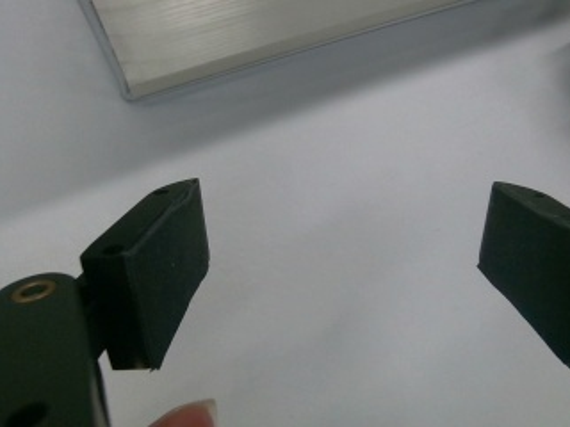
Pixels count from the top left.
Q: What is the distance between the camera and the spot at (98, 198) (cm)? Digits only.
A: 20.3
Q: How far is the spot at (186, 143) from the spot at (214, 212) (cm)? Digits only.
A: 4.7
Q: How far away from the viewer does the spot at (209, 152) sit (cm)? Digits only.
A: 21.8
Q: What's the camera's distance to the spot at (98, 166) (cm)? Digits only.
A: 21.2
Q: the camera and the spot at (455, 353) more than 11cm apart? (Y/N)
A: Y.
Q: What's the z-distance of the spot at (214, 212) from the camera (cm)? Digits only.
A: 20.1
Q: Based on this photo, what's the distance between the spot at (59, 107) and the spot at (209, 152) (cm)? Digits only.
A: 9.0
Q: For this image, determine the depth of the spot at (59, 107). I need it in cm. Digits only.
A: 22.9
